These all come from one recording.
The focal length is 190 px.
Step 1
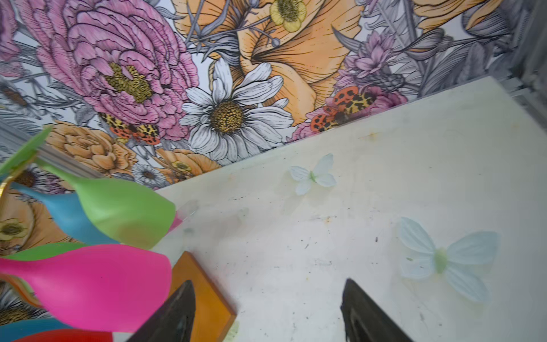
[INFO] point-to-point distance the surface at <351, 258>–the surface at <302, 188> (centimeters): 15.9
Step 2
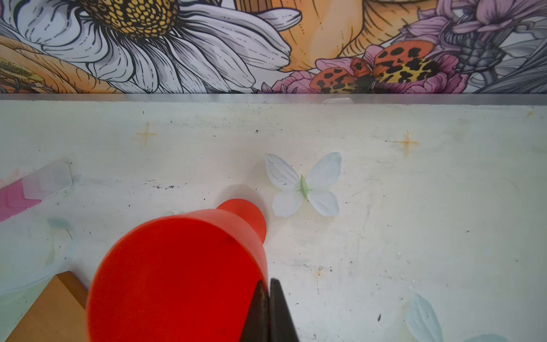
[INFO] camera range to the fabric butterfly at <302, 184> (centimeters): 25.9
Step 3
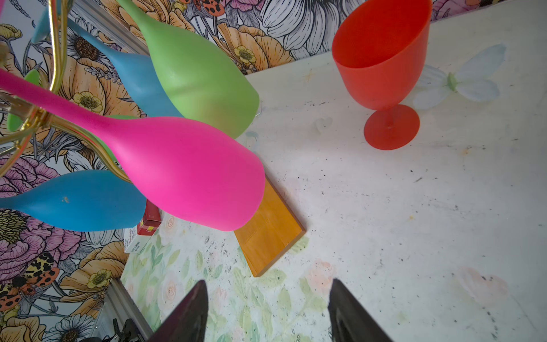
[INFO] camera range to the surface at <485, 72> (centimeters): 25.5
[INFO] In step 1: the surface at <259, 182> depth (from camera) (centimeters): 49.2
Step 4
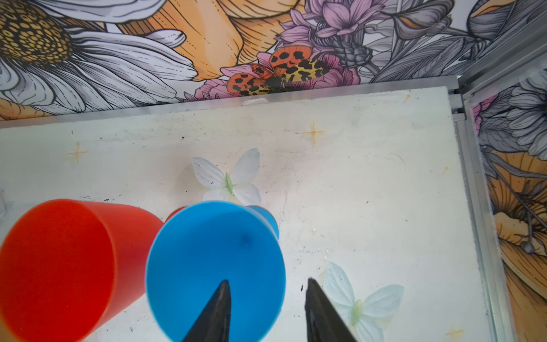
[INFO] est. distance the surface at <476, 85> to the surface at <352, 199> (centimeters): 24.9
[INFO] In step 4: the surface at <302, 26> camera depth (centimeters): 20.4
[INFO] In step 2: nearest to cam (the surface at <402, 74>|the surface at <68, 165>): surface at <402, 74>
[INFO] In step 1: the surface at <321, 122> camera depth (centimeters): 48.2
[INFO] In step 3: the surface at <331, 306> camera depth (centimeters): 9.0
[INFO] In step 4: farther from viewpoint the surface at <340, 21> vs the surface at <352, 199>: surface at <352, 199>
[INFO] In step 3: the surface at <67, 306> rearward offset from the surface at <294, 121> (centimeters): 16.3
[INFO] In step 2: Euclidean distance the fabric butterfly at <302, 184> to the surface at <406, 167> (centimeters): 13.5
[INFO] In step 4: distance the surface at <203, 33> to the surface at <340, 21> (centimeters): 14.7
